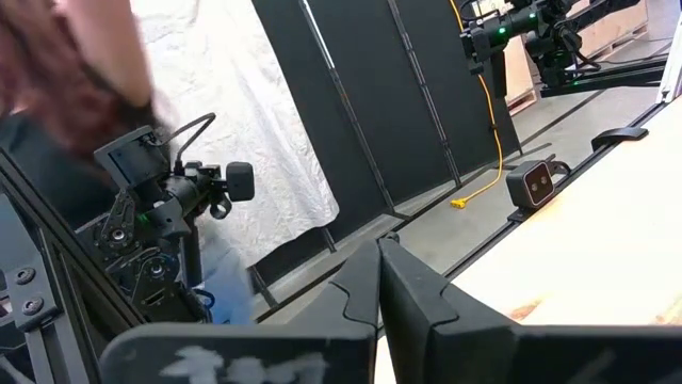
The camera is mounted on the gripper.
Looking at the spot at (421,163) and the spot at (665,186), what sits nearer the lens is the spot at (665,186).
From where the picture was taken, the spot at (259,280) is about 223 cm away.
Given the spot at (278,296) and the spot at (391,333), the farther one from the lens is the spot at (278,296).
The estimated depth of the spot at (307,207) from the camera is 230 cm.
From the viewpoint of this photo, the spot at (208,93) is 200 cm away.
The distance of the spot at (391,333) from the spot at (665,186) is about 45 cm.
